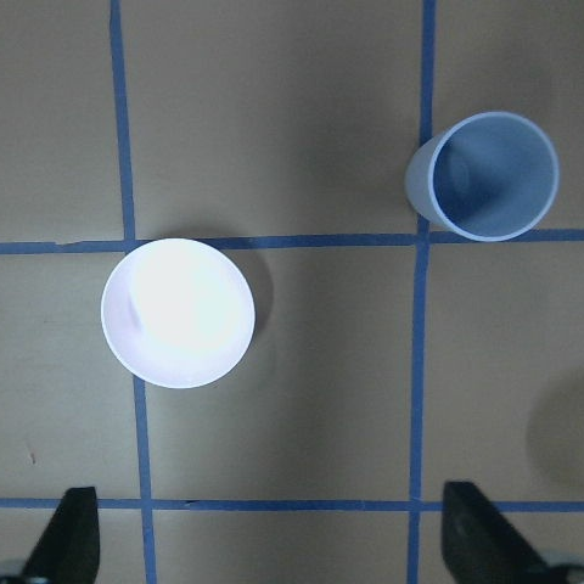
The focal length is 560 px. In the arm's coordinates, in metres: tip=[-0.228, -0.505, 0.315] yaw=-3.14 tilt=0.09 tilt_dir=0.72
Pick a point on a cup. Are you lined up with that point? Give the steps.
Cup: pixel (482, 181)
Where the gripper would land: (262, 300)
Gap right in the image ≈ 0.166 m
Gap up in the image ≈ 0.096 m
Image right, in the arm's axes = (cos(yaw), sin(yaw)) = (cos(-3.14), sin(-3.14)) = (-1.000, -0.002)
Image up, in the arm's axes = (-sin(yaw), cos(yaw)) = (0.002, -1.000)
Move = gap right × image right + gap up × image up = 0.166 × (-1.000, -0.002) + 0.096 × (0.002, -1.000) = (-0.166, -0.096) m
Goal = tip + move = (-0.228, -0.505) + (-0.166, -0.096) = (-0.394, -0.601) m
Length of the move = √((-0.166)² + (-0.096)²) = 0.192 m
Lined up (within 0.02 m)? 0.192 ≥ 0.02, so no
